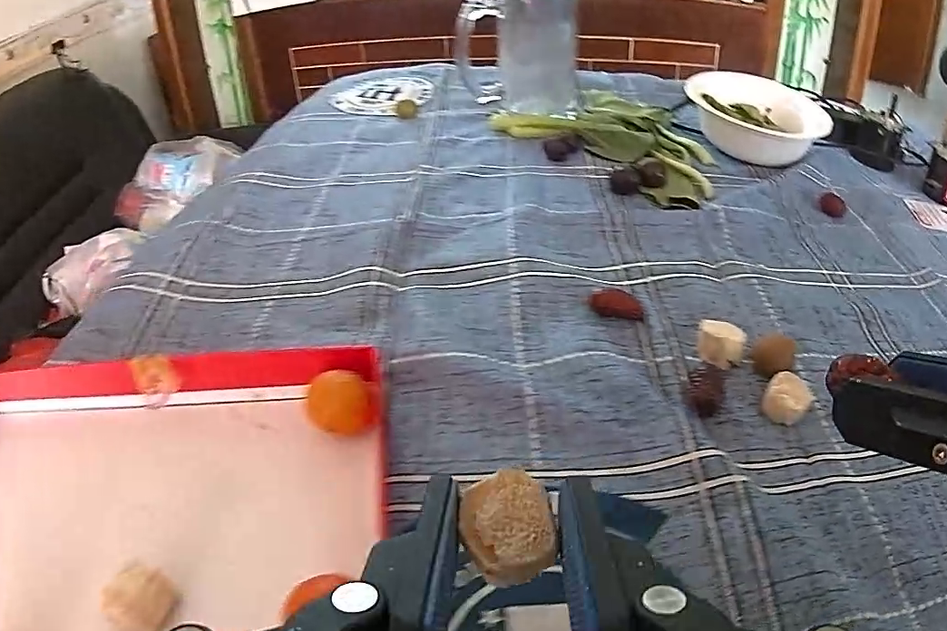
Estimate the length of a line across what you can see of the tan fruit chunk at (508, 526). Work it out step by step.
Actual span ≈ 2.3 cm
Endpoints: (484, 477), (534, 576)
Span in the image = sqrt((534 - 484)^2 + (576 - 477)^2) = 111 px
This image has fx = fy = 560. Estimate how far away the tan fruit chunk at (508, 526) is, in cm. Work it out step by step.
Distance from the camera = focal length * actual span / span in the image = 560 * 2.3 / 111 = 11.6 cm
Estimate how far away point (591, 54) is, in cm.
103.4
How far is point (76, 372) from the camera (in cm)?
23.4
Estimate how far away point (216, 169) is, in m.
0.87
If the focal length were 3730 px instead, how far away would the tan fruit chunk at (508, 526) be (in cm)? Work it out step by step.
Distance from the camera = focal length * actual span / span in the image = 3730 * 2.3 / 111 = 77.3 cm
